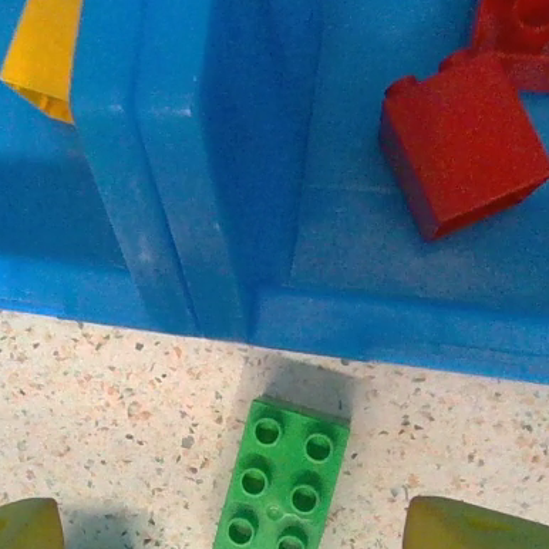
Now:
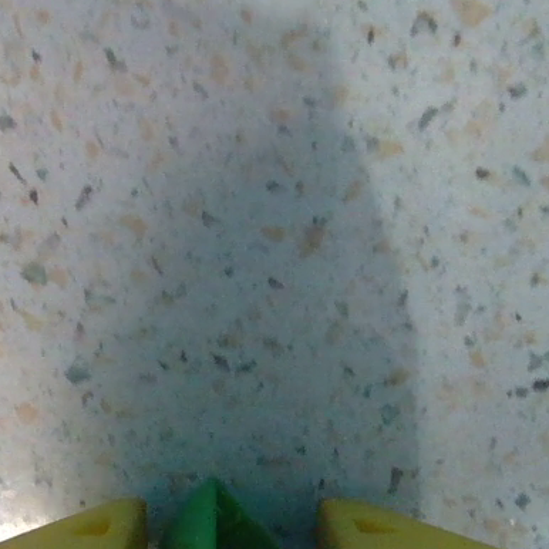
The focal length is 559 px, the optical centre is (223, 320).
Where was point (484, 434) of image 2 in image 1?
out of view
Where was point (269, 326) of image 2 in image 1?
out of view
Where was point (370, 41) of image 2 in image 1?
out of view
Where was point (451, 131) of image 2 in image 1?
out of view
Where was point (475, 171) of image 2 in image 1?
out of view
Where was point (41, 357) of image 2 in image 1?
out of view
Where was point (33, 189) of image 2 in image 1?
out of view
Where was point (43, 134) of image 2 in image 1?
out of view
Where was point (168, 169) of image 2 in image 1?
out of view
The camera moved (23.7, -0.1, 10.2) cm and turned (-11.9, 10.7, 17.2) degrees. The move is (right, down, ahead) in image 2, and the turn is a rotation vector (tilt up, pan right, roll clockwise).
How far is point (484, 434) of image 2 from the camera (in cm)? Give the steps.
Match in image 1: out of view, so can't triangulate
Depth: about 9.1 cm
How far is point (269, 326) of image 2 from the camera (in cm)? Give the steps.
Match in image 1: out of view, so can't triangulate
Depth: about 8.8 cm
